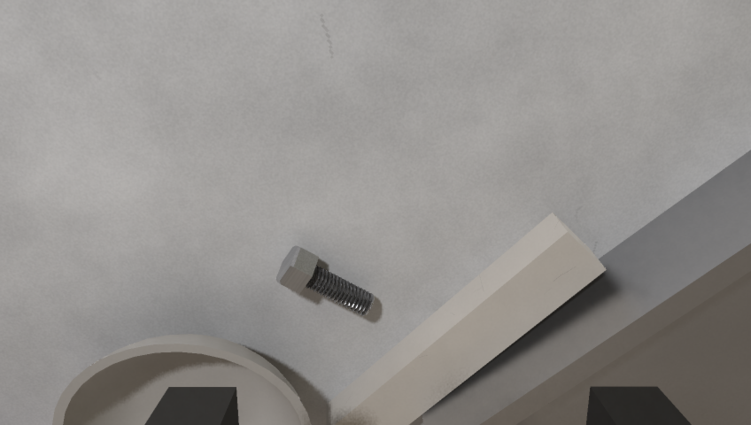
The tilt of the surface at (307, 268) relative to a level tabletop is 59°.
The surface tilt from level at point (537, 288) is 0°.
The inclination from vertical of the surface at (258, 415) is 66°.
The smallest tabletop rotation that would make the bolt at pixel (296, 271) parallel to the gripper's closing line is 34°.
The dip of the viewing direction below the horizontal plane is 63°.
